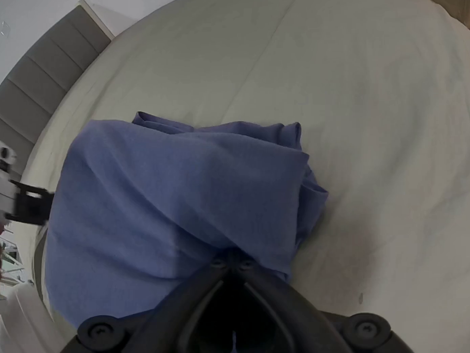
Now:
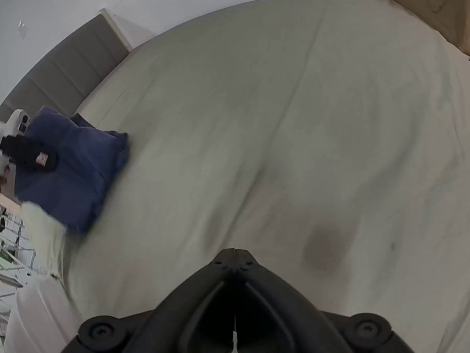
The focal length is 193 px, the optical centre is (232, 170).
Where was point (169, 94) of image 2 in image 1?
[126, 85]
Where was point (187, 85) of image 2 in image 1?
[144, 73]
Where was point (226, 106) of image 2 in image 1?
[171, 95]
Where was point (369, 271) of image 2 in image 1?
hidden
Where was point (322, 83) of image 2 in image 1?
[289, 56]
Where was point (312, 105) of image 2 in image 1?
[270, 85]
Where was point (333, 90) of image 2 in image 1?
[303, 64]
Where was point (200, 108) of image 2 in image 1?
[148, 99]
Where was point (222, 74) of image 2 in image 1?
[178, 56]
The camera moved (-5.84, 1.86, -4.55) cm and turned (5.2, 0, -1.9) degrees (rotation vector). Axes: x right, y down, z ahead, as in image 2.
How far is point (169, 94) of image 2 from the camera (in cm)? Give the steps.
Same point in image 1: (126, 85)
Lens distortion: too large to triangulate
Depth by eye: about 34.2 cm
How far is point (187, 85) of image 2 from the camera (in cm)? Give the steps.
Same point in image 1: (144, 73)
Lens distortion: too large to triangulate
Depth by eye: about 33.6 cm
